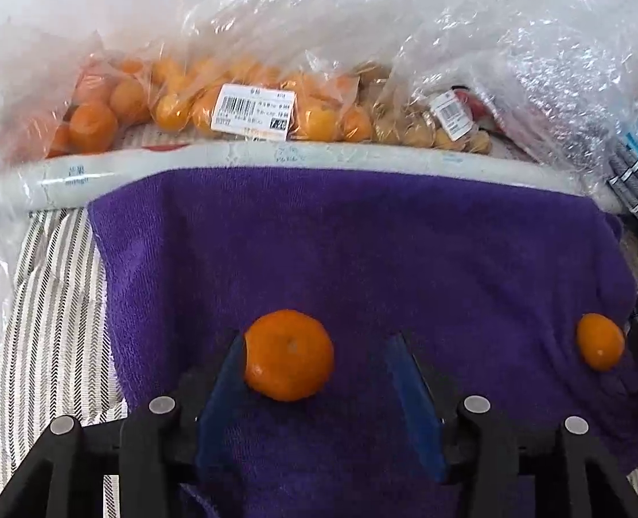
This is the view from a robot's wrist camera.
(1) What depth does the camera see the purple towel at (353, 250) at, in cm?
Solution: From where the picture was taken, the purple towel at (353, 250) is about 20.1 centimeters away.
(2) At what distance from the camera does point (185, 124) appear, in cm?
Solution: From the lens, point (185, 124) is about 23.3 centimeters away.
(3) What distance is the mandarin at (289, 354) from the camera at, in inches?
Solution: The mandarin at (289, 354) has a depth from the camera of 5.4 inches.
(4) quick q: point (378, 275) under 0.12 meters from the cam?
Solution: No.
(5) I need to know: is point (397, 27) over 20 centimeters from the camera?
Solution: Yes.
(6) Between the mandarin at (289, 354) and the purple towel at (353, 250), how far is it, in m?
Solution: The straight-line distance between the purple towel at (353, 250) and the mandarin at (289, 354) is 0.083 meters.
